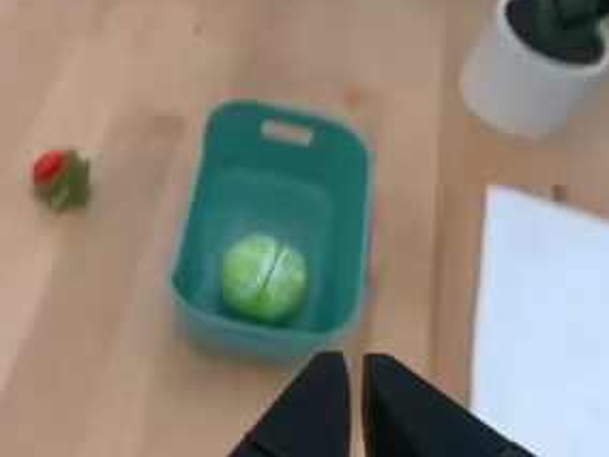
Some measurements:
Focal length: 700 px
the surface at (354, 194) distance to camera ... 17.2 inches
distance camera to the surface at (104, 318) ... 15.7 inches
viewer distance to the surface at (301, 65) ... 21.6 inches
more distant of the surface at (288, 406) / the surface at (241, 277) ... The surface at (241, 277)
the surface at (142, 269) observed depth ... 16.6 inches
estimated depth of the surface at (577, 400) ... 17.0 inches
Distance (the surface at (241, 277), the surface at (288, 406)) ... 12.0 inches
